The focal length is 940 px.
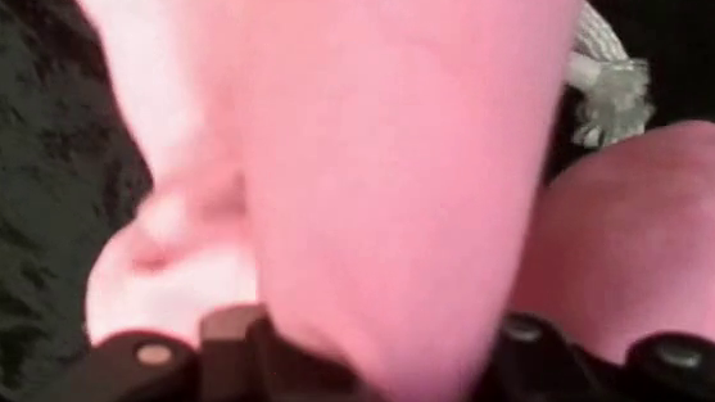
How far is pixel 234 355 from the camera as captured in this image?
0.419 ft

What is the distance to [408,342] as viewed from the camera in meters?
0.131

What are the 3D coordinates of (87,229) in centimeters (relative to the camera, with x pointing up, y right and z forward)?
(-1.5, -13.5, 46.1)

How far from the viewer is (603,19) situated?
365 millimetres

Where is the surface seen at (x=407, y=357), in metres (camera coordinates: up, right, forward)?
(-0.021, 0.006, 0.131)

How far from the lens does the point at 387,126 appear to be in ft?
0.428

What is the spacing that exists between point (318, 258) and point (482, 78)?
3.3 cm

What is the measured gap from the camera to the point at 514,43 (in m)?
0.133

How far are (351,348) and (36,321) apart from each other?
1.350 ft

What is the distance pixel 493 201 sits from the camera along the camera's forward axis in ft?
0.439

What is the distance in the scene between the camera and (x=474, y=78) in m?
0.131

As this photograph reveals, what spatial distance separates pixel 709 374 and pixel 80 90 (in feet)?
1.137

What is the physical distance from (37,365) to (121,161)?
15.5 centimetres

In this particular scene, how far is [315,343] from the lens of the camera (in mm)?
131

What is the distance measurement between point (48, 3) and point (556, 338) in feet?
1.083

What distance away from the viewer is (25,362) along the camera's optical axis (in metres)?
0.518

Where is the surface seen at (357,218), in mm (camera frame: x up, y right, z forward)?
(-2, 0, 131)

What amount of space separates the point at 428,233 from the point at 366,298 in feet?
0.040
